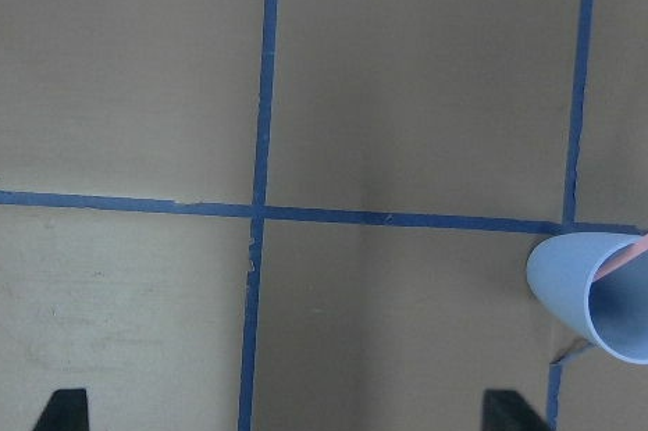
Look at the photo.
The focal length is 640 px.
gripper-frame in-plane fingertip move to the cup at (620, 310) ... 269 millimetres to the right, 77 millimetres down.
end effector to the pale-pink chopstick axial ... 246 millimetres.
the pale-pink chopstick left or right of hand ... Right.
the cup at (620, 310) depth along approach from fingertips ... 303 millimetres.
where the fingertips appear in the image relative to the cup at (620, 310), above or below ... Below.
